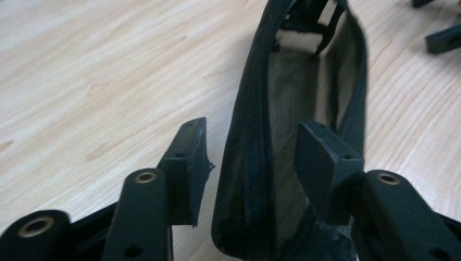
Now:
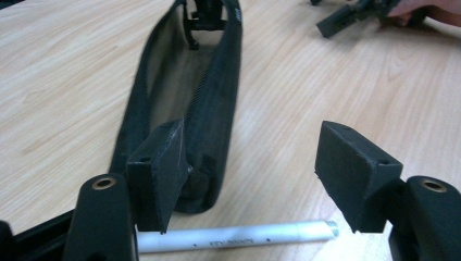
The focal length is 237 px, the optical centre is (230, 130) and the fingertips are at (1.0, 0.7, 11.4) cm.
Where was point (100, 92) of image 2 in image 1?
[169, 93]
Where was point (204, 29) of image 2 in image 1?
[295, 30]
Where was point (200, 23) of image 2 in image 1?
[291, 22]
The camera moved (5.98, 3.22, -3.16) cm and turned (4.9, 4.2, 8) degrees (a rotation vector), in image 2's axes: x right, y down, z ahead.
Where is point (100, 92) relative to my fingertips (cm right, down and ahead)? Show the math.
Same point in image 1: (169, 93)
Lens distortion: small
Corrected for the turn = (169, 93) rotated by (-4.9, -4.2, -8) degrees = (147, 123)
Disparity in x = 147 - 100 = 47 px
Pixels from centre = 147 - 230 = -83 px
Depth = (focal length * move right - pixels from centre * move ahead) / disparity = (237 * 5.98 - (-83) * (-3.16)) / 47 = (1417.26 - 262.28) / 47 = 1154.98 / 47 = 24.6 cm
Right of the camera ≈ -13.6 cm
Down from the camera ≈ -4.0 cm
From the fingertips = (right, down, depth) - fingertips = (-13.6, -4.0, 24.6) - (1.0, 0.7, 11.4) = (-14.6, -4.7, 13.2) cm
Would closing now pinch that exact spot? no
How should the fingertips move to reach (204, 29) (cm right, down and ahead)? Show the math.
Same point in image 1: (295, 30)
Lens distortion: small
Corrected for the turn = (295, 30) rotated by (-4.9, -4.2, -8) degrees = (263, 48)
Disparity in x = 263 - 204 = 59 px
Pixels from centre = 263 - 230 = 33 px
Depth = (focal length * move right - pixels from centre * move ahead) / disparity = (237 * 5.98 - 33 * (-3.16)) / 59 = (1417.26 - (-104.28)) / 59 = 1521.54 / 59 = 25.8 cm
Right of the camera = (x - centre x) * depth / focal length = (204 - 230) * 25.8 / 237 = -2.8 cm
Down from the camera = (y - centre y) * depth / focal length = (29 - 130) * 25.8 / 237 = -11.0 cm
From the fingertips = (right, down, depth) - fingertips = (-2.8, -11.0, 25.8) - (1.0, 0.7, 11.4) = (-3.8, -11.7, 14.4) cm
Would closing now pinch that exact spot? no
